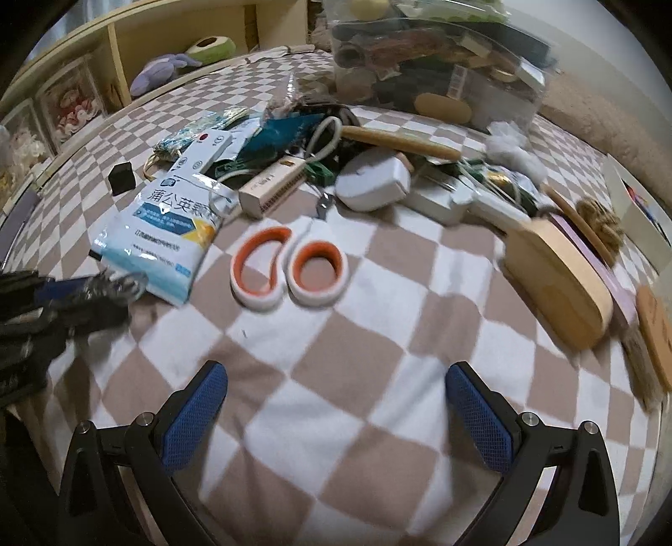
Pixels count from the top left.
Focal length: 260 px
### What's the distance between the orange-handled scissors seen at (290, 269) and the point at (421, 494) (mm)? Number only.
121

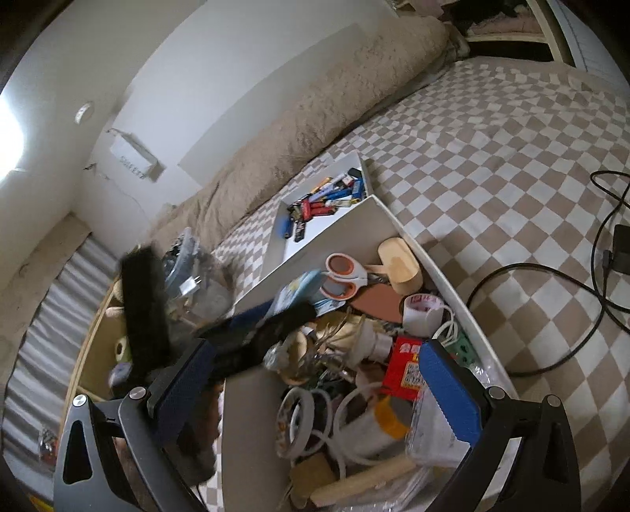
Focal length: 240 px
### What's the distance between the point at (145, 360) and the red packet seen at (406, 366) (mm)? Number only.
210

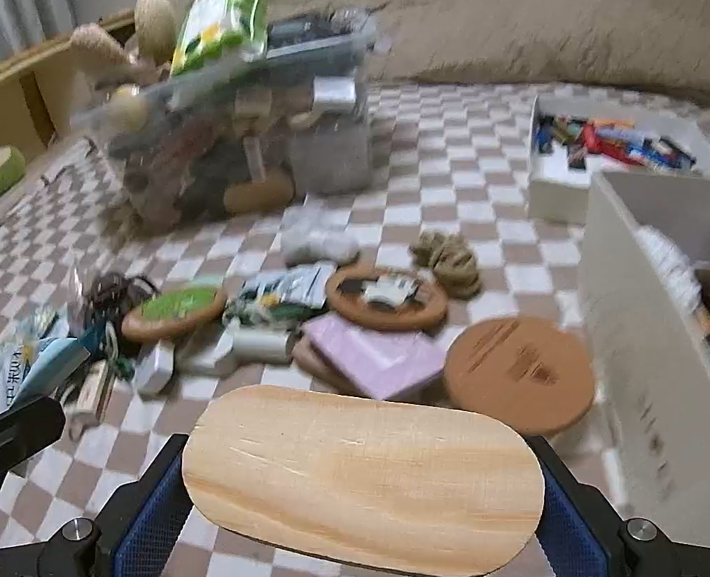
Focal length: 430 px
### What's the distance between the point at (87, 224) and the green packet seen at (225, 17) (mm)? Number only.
401

